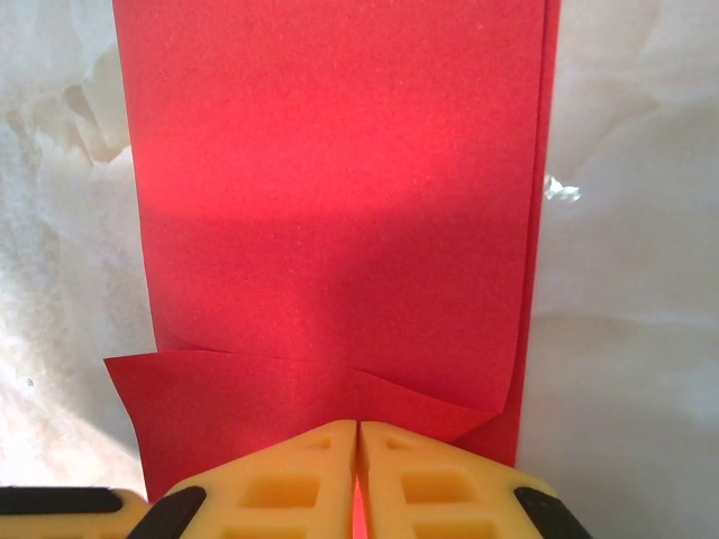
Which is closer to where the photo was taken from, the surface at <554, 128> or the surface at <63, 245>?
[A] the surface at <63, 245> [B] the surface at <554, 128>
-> [B]
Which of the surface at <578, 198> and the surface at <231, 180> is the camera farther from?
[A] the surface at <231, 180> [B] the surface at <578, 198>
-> [A]
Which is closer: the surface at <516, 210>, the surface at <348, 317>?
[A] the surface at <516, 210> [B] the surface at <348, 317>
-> [A]
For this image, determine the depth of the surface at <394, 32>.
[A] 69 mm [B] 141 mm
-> [A]
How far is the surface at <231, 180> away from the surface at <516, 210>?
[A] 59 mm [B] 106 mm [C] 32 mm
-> [A]
